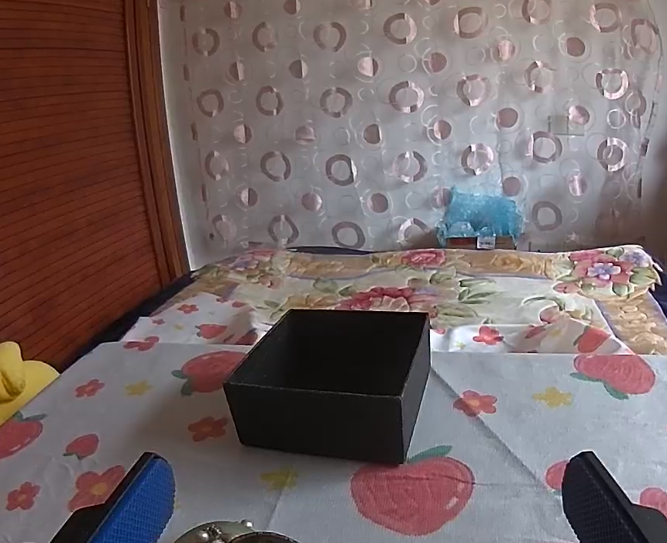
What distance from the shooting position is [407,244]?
2.280m

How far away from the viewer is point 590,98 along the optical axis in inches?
71.16

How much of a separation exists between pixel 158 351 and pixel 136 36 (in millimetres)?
1212

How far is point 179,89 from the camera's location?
7.455 ft

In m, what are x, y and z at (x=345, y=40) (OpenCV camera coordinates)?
(0.040, -1.068, 2.027)

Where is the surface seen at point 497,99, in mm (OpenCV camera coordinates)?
(718, -788, 1963)

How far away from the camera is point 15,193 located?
902 mm

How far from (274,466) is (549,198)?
6.707 ft

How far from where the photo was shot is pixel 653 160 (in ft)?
5.955

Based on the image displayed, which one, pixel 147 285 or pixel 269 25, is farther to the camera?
pixel 269 25

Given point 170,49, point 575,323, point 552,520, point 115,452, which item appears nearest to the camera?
point 552,520

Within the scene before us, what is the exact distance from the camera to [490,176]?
209.6 centimetres

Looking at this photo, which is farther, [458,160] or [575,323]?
[458,160]

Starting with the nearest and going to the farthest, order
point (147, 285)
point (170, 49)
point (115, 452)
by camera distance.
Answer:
point (115, 452) < point (147, 285) < point (170, 49)

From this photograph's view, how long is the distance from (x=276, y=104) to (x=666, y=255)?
2.024m

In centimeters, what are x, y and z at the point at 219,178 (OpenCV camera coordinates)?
(-58.6, -48.5, 238.4)

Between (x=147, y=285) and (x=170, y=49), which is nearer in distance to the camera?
(x=147, y=285)

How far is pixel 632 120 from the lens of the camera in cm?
177.2

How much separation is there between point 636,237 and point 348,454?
2174 millimetres

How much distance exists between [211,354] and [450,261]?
109.7cm

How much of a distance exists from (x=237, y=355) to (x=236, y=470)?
17.9 cm

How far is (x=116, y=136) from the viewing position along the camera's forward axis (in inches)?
49.45

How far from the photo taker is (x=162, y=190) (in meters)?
1.494
